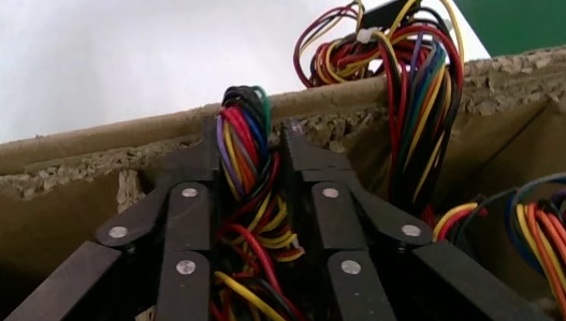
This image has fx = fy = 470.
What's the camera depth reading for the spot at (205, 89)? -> ~444mm
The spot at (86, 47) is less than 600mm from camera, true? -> yes
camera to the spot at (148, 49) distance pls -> ~457mm
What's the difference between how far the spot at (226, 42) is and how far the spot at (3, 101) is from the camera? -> ~66mm
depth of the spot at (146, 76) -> ~442mm
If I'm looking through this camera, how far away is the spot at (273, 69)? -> ~466mm
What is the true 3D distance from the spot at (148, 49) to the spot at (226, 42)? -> ~80mm
